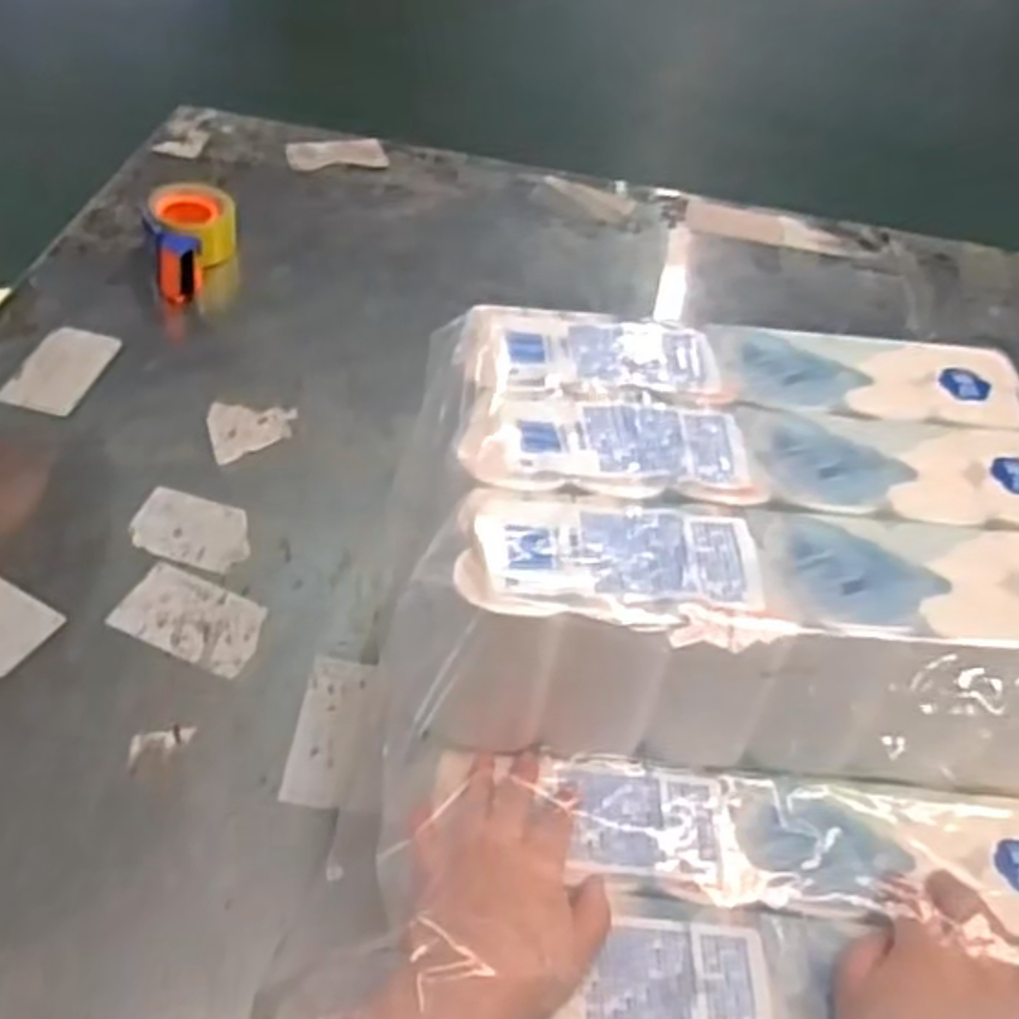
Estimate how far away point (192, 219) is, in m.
1.188
